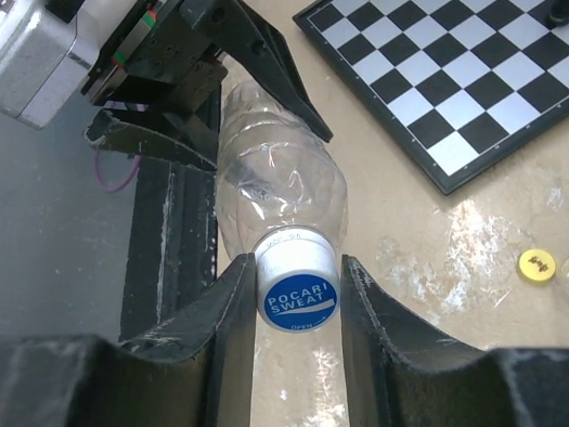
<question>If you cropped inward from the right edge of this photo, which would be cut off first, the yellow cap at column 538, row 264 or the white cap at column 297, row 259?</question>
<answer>the yellow cap</answer>
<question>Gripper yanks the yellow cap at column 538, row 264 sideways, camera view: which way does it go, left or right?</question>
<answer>left</answer>
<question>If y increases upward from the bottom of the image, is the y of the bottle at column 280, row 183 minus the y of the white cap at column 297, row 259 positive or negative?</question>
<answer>positive</answer>
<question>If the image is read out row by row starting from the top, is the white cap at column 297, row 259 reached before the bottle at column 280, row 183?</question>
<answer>no</answer>
